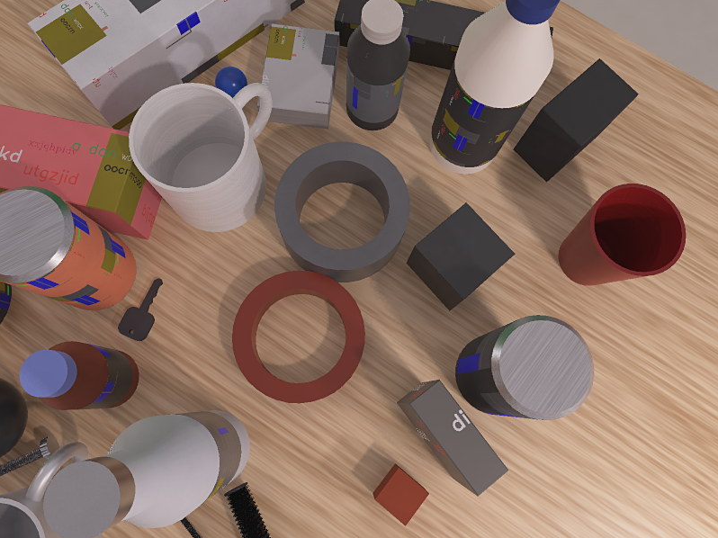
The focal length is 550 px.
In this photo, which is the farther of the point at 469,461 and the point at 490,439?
the point at 490,439

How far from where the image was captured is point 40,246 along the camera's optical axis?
35.4cm

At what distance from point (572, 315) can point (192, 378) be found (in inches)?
12.94

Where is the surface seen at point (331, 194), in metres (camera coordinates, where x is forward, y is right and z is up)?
(0.497, -0.025, 0.067)

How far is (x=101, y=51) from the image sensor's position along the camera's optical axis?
0.441 meters

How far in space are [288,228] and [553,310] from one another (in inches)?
9.43

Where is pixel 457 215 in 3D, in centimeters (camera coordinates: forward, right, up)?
(43.7, 7.8, 4.2)

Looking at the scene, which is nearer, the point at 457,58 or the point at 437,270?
the point at 457,58

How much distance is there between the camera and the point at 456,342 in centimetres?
47.1

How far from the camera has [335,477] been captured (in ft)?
1.453

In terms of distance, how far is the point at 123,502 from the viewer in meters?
0.224

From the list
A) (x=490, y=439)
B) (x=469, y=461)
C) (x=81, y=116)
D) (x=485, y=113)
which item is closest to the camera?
(x=469, y=461)

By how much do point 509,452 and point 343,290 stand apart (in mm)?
190

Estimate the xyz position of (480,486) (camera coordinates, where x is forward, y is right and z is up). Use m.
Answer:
(0.365, 0.080, -0.144)

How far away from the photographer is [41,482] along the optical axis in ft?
1.195

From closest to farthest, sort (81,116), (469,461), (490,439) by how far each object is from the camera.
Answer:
(469,461) < (490,439) < (81,116)

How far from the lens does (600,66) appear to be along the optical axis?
45.0cm

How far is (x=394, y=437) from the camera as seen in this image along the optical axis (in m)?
0.451

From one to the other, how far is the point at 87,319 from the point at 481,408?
333 mm

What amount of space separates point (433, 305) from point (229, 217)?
0.188m

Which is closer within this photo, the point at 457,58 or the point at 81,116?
the point at 457,58

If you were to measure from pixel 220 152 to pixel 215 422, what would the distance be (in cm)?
24.6

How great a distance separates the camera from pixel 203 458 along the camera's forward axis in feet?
1.007
